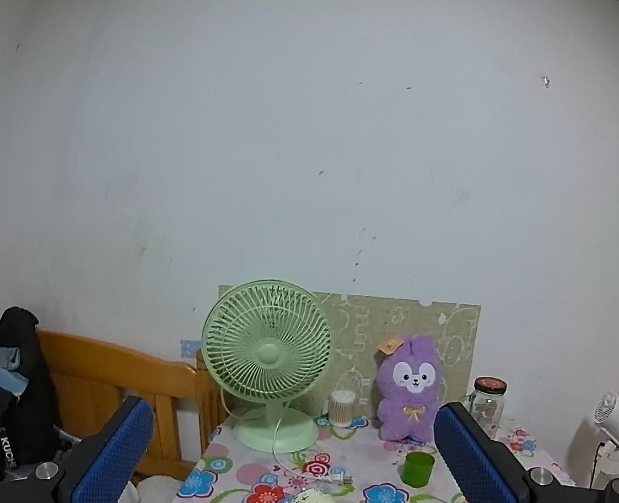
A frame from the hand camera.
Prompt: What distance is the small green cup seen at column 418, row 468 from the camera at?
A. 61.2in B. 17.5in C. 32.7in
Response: B. 17.5in

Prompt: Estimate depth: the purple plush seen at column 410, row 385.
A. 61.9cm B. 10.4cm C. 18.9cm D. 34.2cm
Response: A. 61.9cm

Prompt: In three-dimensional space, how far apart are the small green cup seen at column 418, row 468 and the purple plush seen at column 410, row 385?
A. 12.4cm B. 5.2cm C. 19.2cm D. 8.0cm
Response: C. 19.2cm

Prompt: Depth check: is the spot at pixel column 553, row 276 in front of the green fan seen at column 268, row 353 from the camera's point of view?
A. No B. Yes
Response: A. No

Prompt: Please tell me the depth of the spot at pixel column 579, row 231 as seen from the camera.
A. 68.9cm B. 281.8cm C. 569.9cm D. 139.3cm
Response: A. 68.9cm

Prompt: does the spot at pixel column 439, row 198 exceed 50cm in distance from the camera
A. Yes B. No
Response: A. Yes

